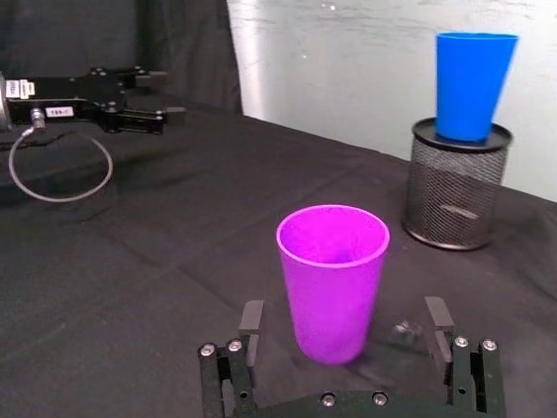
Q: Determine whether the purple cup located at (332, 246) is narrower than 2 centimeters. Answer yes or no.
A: no
